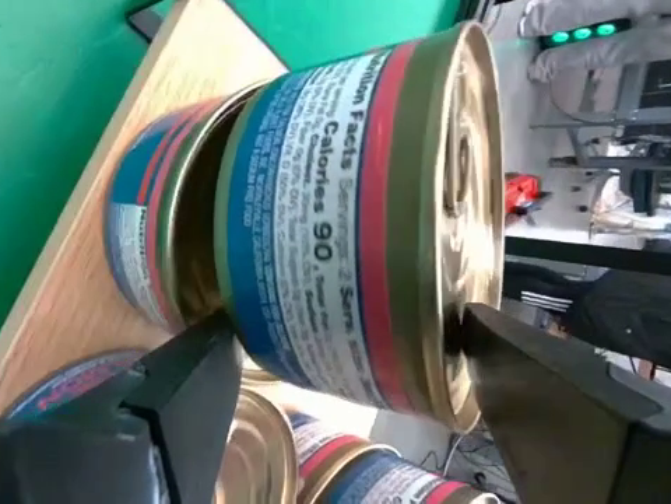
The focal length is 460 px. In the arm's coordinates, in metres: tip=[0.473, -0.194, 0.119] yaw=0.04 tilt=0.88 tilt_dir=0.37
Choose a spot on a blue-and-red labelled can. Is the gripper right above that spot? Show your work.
Blue-and-red labelled can: pixel (345, 231)
Going straight down, the gripper lands at: (119, 275)
Gap right in the picture ≈ -0.022 m (measured parallel to the ground, though from here the point appears right of the landing spot)
Gap up in the picture ≈ 0.025 m
Picture right, in the arm's axes = (cos(yaw), sin(yaw)) = (cos(0.04), sin(0.04)) = (0.999, 0.040)
Picture up, in the arm's axes = (-sin(yaw), cos(yaw)) = (-0.040, 0.999)
Move = gap right × picture right + gap up × picture up = -0.022 × (0.999, 0.040) + 0.025 × (-0.040, 0.999) = (-0.023, 0.024) m
New position = tip + move = (0.473, -0.194) + (-0.023, 0.024) = (0.450, -0.170) m
Distance to move = √((-0.023)² + 0.024²) = 0.033 m
Lined up (within 0.02 m)? 0.033 ≥ 0.02, so no
